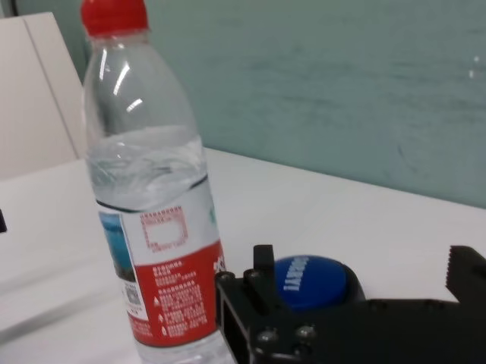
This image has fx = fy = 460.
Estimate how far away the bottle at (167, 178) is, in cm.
24.0
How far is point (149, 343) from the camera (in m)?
0.265
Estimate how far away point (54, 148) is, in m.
1.087
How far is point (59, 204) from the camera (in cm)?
67.0
